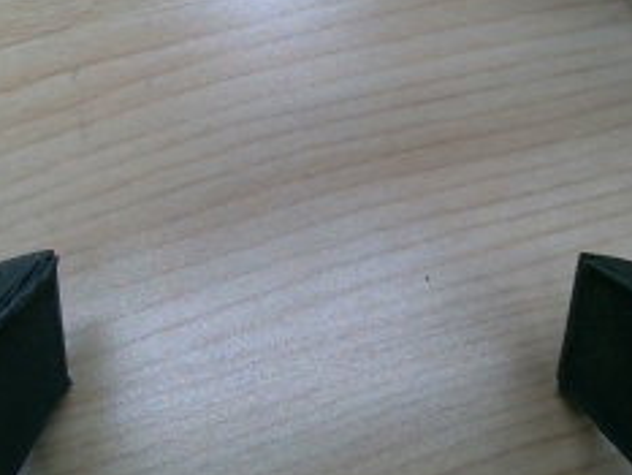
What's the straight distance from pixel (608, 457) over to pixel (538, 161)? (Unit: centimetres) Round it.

Just about 6 centimetres.

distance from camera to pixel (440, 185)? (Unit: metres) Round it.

Roughly 0.12 metres from the viewpoint.

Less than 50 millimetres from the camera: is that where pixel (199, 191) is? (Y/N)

N

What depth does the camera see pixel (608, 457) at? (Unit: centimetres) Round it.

Depth: 10 centimetres.

